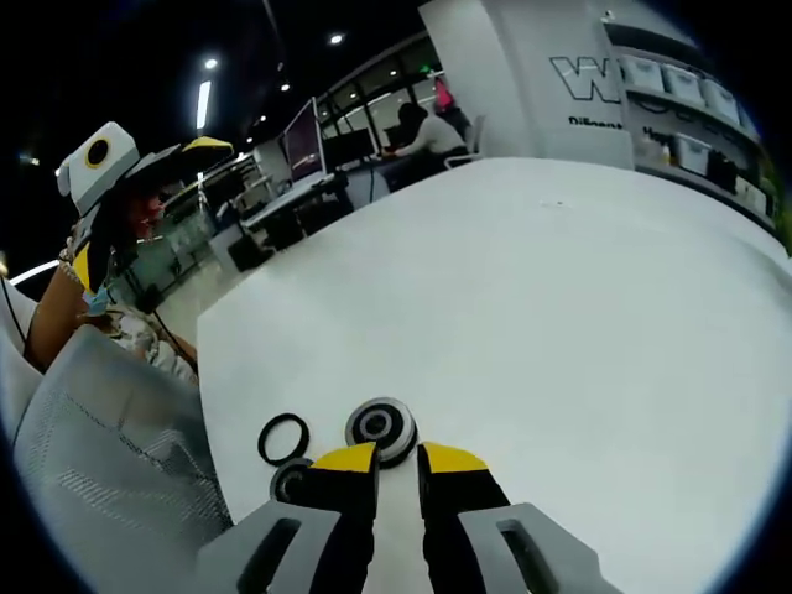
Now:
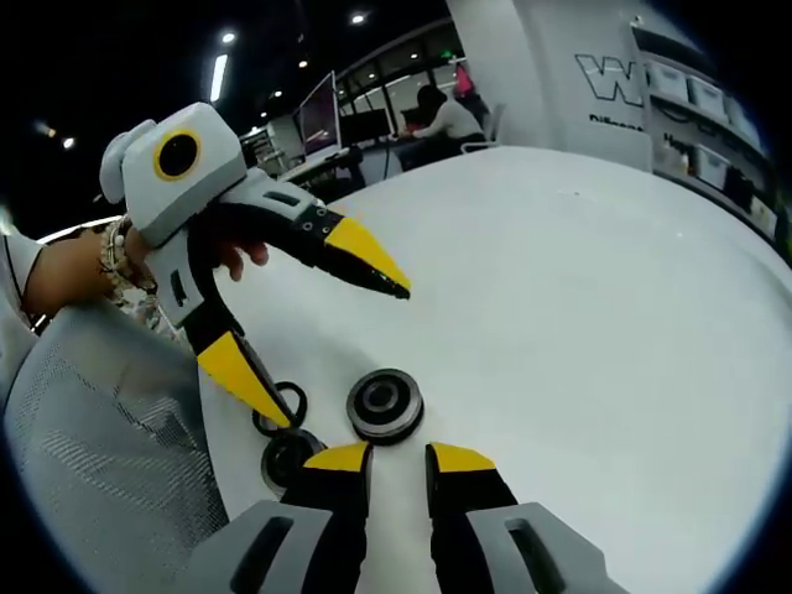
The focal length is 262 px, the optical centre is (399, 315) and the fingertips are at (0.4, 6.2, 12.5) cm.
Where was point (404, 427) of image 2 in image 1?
[399, 452]
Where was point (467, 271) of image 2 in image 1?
[453, 291]
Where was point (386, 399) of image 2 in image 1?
[381, 426]
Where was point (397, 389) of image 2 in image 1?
[391, 417]
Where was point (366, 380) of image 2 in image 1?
[362, 409]
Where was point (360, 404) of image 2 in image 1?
[358, 432]
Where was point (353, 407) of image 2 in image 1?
[351, 435]
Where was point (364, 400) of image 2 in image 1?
[361, 428]
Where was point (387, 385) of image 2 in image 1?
[382, 414]
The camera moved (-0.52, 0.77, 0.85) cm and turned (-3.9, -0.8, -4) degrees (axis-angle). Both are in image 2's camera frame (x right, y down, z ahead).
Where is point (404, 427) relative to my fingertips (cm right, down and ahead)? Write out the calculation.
Match in image 1: (399, 452)
Lens distortion: small
Without the rotation = (399, 452) rotated by (3.9, 0.8, 4) degrees = (394, 430)
Disparity in x = 394 − 404 = -10 px
Pixels from centre = 394 − 399 = -5 px
Depth = (focal length × move right − pixels from centre × move ahead) ÷ disparity = (262 × (-0.52) − (-5) × 0.85) ÷ (-10) = (-136.24 − (-4.25)) ÷ (-10) = -131.99 ÷ (-10) = 13.2 cm
Right of the camera ≈ 0.3 cm
Down from the camera ≈ 6.1 cm
From the fingertips = (right, down, depth) − fingertips = (0.3, 6.1, 13.2) − (0.4, 6.2, 12.5) = (-0.1, -0.1, 0.7) cm
Between the fingers? maybe
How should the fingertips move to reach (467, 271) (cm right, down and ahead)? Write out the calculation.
Match in image 1: (453, 291)
Lens distortion: small
Without the rotation = (453, 291) rotated by (3.9, 0.8, 4) degrees = (459, 277)
Disparity in x = 459 − 467 = -8 px, too small to triangulate
Depth ≈ 23.7 cm
Right of the camera ≈ 6.3 cm
Down from the camera ≈ -4.1 cm
From the fingertips = (right, down, depth) − fingertips = (6.3, -4.1, 23.7) − (0.4, 6.2, 12.5) = (5.9, -10.3, 11.2) cm
Between the fingers? no
